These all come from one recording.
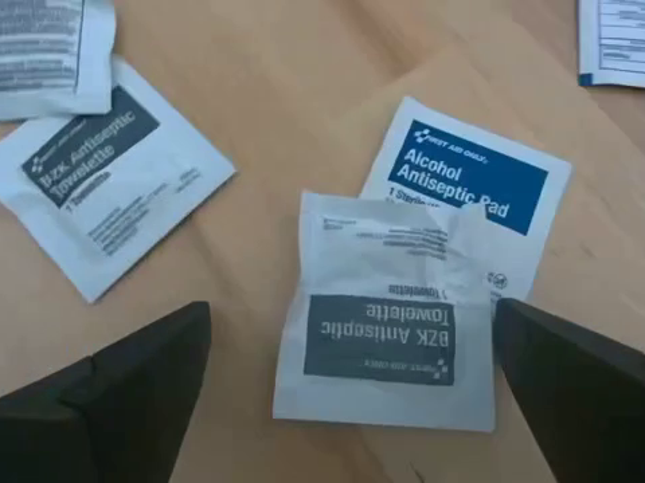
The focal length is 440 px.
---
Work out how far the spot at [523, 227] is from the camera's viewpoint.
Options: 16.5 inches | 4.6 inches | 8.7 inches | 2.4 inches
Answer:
4.6 inches
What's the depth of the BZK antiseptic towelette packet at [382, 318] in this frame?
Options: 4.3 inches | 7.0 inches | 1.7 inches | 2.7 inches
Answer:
4.3 inches
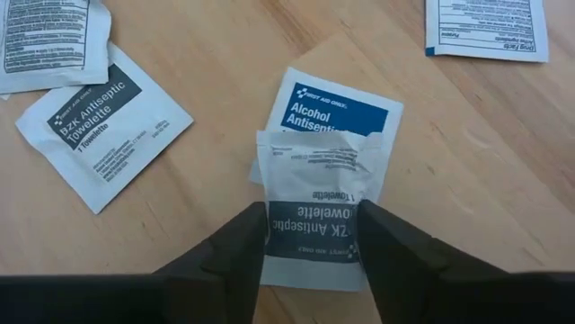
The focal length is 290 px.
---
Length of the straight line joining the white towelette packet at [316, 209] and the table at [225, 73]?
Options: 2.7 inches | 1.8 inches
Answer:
2.7 inches
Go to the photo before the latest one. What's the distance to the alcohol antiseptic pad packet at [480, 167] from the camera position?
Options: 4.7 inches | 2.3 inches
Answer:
4.7 inches
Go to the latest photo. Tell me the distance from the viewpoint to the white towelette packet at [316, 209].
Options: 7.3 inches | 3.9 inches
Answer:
3.9 inches
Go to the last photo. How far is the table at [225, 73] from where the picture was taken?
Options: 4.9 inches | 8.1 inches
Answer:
4.9 inches
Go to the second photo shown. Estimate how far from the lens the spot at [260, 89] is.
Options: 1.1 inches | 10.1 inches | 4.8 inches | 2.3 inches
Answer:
4.8 inches
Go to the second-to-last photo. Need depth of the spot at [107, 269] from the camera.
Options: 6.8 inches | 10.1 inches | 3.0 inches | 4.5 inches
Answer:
4.5 inches
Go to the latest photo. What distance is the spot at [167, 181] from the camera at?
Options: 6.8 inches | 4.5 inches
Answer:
4.5 inches
